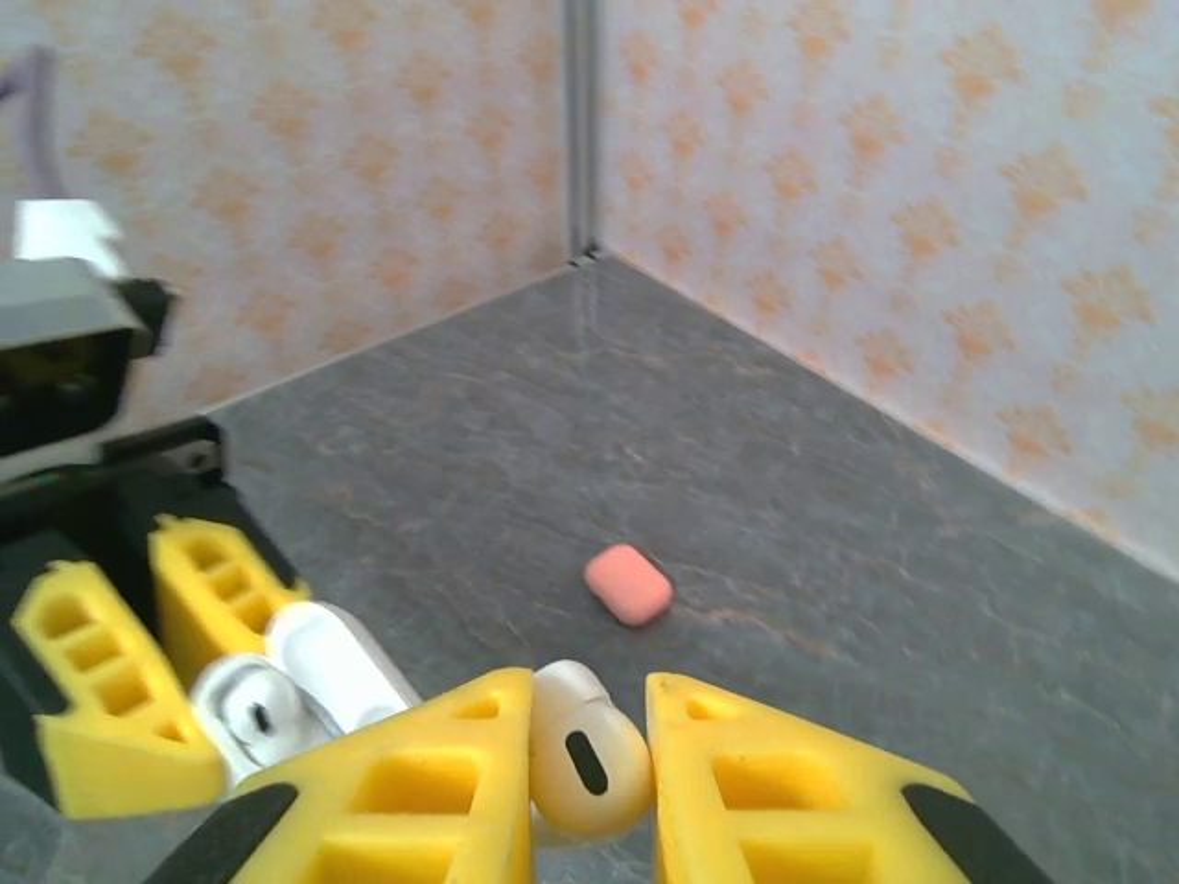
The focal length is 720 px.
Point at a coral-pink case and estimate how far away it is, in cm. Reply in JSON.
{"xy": [629, 584], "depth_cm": 49.3}
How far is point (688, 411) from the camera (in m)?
0.665
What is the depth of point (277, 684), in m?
0.168
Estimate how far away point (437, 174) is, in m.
0.782
